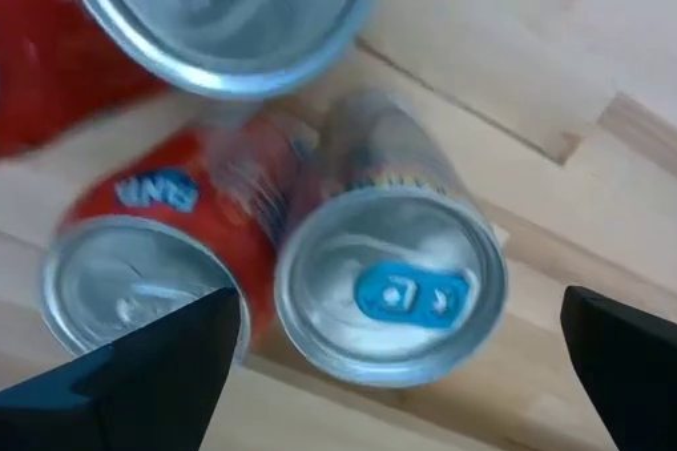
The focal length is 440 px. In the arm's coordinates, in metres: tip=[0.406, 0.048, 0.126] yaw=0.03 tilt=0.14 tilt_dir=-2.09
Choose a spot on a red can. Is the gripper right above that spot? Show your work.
Red can: at (64, 67)
Where the gripper would land: (408, 314)
Gap right in the picture ≈ -0.083 m
Gap up in the picture ≈ 0.057 m
Picture right, in the arm's axes = (cos(yaw), sin(yaw)) = (cos(0.03), sin(0.03)) = (1.000, 0.030)
Picture up, in the arm's axes = (-sin(yaw), cos(yaw)) = (-0.030, 1.000)
Move = gap right × picture right + gap up × picture up = -0.083 × (1.000, 0.030) + 0.057 × (-0.030, 1.000) = (-0.085, 0.055) m
New position = tip + move = (0.406, 0.048) + (-0.085, 0.055) = (0.321, 0.103) m
Length of the move = √((-0.085)² + 0.055²) = 0.101 m
Lined up (within 0.02 m)? 0.101 ≥ 0.02, so no
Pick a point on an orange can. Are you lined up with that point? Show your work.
Orange can: at (144, 272)
Where the gripper would land: (408, 314)
Gap right in the picture ≈ -0.065 m
Gap up in the picture ≈ 0.011 m
Picture right, in the arm's axes = (cos(yaw), sin(yaw)) = (cos(0.03), sin(0.03)) = (1.000, 0.030)
Picture up, in the arm's axes = (-sin(yaw), cos(yaw)) = (-0.030, 1.000)
Move = gap right × picture right + gap up × picture up = -0.065 × (1.000, 0.030) + 0.011 × (-0.030, 1.000) = (-0.065, 0.009) m
New position = tip + move = (0.406, 0.048) + (-0.065, 0.009) = (0.341, 0.057) m
Length of the move = √((-0.065)² + 0.009²) = 0.066 m
Lined up (within 0.02 m)? 0.066 ≥ 0.02, so no
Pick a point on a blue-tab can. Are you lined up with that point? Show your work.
Blue-tab can: at (390, 288)
Where the gripper would land: (408, 314)
Gap right in the picture ≈ -0.005 m
Gap up in the picture ≈ 0.013 m
Picture right, in the arm's axes = (cos(yaw), sin(yaw)) = (cos(0.03), sin(0.03)) = (1.000, 0.030)
Picture up, in the arm's axes = (-sin(yaw), cos(yaw)) = (-0.030, 1.000)
Move = gap right × picture right + gap up × picture up = -0.005 × (1.000, 0.030) + 0.013 × (-0.030, 1.000) = (-0.005, 0.013) m
New position = tip + move = (0.406, 0.048) + (-0.005, 0.013) = (0.401, 0.061) m
Length of the move = √((-0.005)² + 0.013²) = 0.014 m
Lined up (within 0.02 m)? 0.014 < 0.02, so yes
